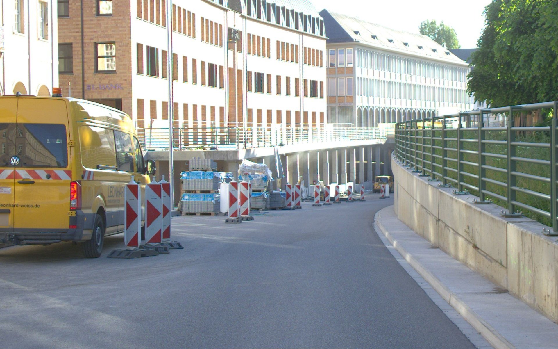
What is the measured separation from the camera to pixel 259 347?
8.22 m

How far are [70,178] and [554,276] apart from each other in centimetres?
815

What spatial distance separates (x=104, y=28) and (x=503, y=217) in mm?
58031

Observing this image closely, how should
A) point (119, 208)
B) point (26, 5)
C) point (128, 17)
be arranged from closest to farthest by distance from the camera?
1. point (119, 208)
2. point (26, 5)
3. point (128, 17)

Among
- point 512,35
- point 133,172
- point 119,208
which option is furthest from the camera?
point 512,35

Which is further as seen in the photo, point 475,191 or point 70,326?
point 475,191

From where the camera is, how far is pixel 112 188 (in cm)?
1616

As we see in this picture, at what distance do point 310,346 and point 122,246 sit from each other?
34.5 ft

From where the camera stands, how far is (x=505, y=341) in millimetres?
7953

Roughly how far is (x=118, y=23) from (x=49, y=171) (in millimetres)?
53202

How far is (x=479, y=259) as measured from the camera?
12.9 metres

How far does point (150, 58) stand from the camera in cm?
6901

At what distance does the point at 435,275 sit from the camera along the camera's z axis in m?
12.8

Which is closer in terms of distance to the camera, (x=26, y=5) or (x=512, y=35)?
(x=512, y=35)

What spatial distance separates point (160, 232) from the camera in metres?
17.1

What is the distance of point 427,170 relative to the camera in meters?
23.0

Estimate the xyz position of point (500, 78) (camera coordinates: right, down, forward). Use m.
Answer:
(11.97, -4.95, 53.49)

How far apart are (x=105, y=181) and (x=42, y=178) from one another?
107cm

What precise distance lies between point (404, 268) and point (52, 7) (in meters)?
42.8

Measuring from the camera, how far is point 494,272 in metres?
11.9

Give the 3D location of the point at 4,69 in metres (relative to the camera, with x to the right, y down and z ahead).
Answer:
(-12.77, -4.71, 46.58)

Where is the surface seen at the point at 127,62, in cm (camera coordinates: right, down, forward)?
(-1003, -723, 6657)

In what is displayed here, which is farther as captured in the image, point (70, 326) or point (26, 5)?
point (26, 5)
